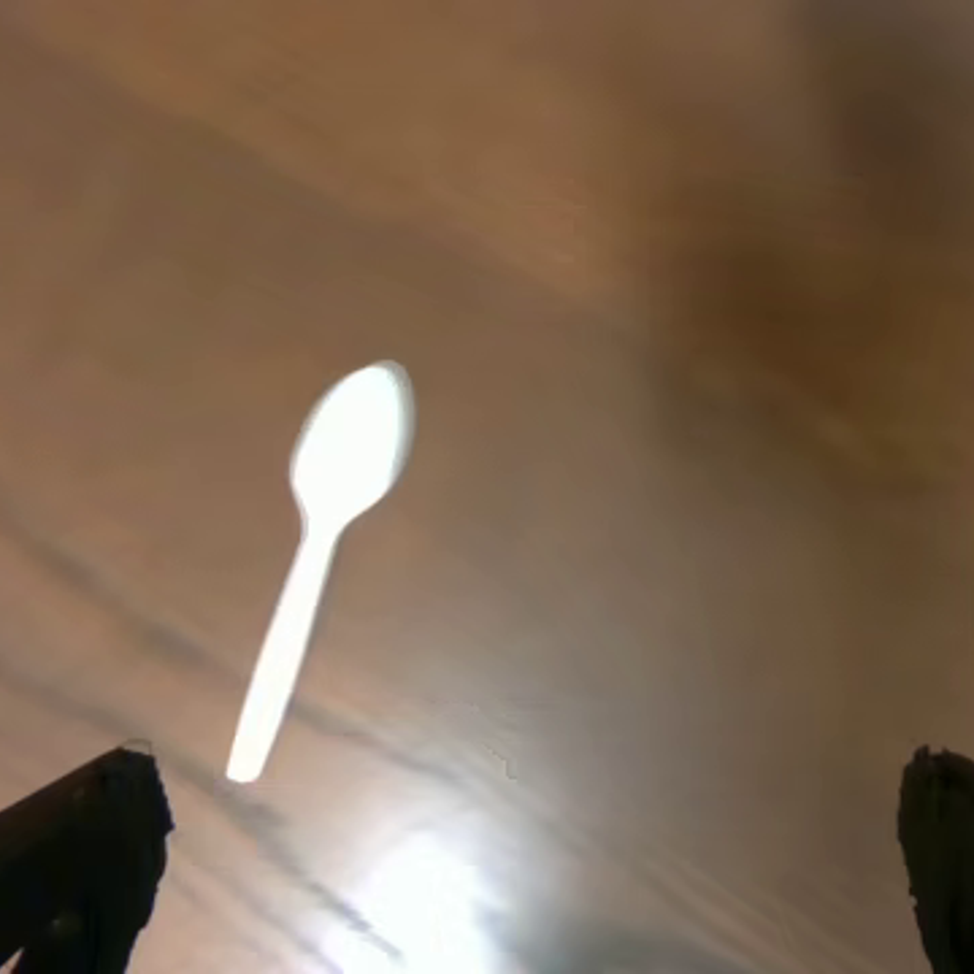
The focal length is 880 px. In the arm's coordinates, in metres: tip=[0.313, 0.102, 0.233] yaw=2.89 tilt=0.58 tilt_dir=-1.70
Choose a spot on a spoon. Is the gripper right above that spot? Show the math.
Spoon: pixel (350, 447)
Spot straight below the gripper: (571, 651)
Offset right in the picture ≈ -0.088 m
Offset up in the picture ≈ 0.078 m
Picture right, in the arm's axes = (cos(yaw), sin(yaw)) = (cos(2.89), sin(2.89)) = (-0.969, 0.249)
Picture up, in the arm's axes = (-sin(yaw), cos(yaw)) = (-0.249, -0.969)
Move = offset right × picture right + offset up × picture up = -0.088 × (-0.969, 0.249) + 0.078 × (-0.249, -0.969) = (0.066, -0.097) m
New position = tip + move = (0.313, 0.102) + (0.066, -0.097) = (0.379, 0.005) m
Distance to move = √(0.066² + (-0.097)²) = 0.117 m
Lined up (within 0.02 m)? 0.117 ≥ 0.02, so no
